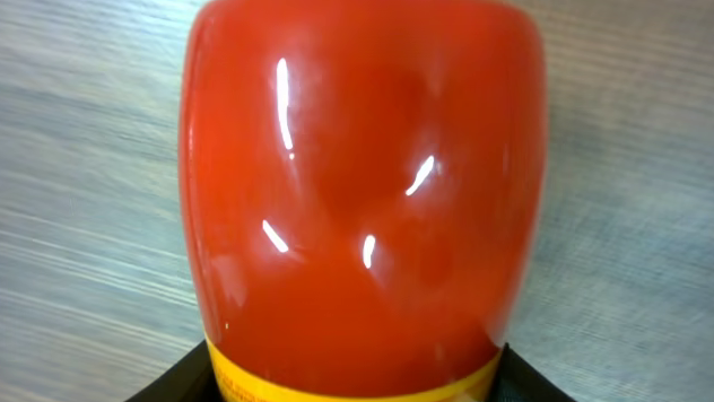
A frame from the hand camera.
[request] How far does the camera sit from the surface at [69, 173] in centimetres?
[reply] The camera sees the surface at [69, 173] at a depth of 12.4 cm.
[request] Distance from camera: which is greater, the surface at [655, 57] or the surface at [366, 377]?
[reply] Comparing the surface at [366, 377] and the surface at [655, 57], the more distant object is the surface at [655, 57].
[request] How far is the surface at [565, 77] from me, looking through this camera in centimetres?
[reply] The camera depth at the surface at [565, 77] is 9.9 cm.
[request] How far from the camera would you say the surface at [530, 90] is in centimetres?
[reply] From the lens, the surface at [530, 90] is about 10.0 cm away.
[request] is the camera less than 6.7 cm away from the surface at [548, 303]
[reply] no
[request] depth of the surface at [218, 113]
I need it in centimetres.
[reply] Along the camera's viewing axis, the surface at [218, 113] is 10.4 cm out.
